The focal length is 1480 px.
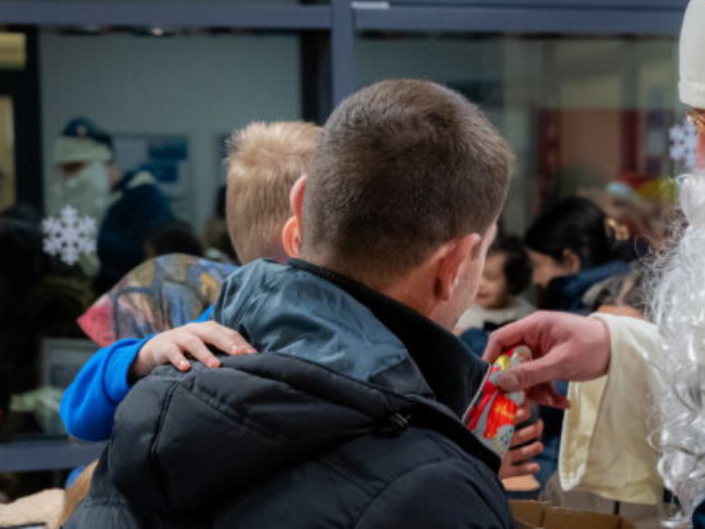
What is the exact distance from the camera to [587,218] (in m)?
5.41

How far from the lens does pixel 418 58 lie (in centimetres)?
536

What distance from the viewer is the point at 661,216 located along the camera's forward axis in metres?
5.64

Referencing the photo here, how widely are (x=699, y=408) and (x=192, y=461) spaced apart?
0.85 meters

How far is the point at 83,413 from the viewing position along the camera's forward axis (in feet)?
8.27

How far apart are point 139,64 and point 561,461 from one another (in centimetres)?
299

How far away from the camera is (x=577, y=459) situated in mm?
2494

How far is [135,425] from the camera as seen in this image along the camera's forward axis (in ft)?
5.27

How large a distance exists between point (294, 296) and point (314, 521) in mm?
281

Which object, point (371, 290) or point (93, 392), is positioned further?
point (93, 392)

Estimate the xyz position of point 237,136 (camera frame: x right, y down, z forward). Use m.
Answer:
(-0.23, -0.25, 2.98)

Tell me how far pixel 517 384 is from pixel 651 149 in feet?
11.4

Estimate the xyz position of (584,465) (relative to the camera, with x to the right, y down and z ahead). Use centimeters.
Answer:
(39, 34, 249)

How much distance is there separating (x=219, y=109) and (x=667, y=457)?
10.9 ft

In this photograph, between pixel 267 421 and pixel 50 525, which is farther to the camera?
pixel 50 525

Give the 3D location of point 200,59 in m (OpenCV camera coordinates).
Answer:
(-0.53, -0.71, 5.20)

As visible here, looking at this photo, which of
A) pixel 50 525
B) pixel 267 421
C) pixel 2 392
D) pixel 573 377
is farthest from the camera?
pixel 2 392

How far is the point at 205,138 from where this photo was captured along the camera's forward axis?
17.0 feet

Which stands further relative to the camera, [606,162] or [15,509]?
[606,162]

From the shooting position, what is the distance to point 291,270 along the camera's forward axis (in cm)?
169

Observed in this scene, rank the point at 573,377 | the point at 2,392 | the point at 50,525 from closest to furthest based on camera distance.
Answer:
1. the point at 573,377
2. the point at 50,525
3. the point at 2,392

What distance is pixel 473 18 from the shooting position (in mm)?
5311

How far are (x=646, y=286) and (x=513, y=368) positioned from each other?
262 millimetres
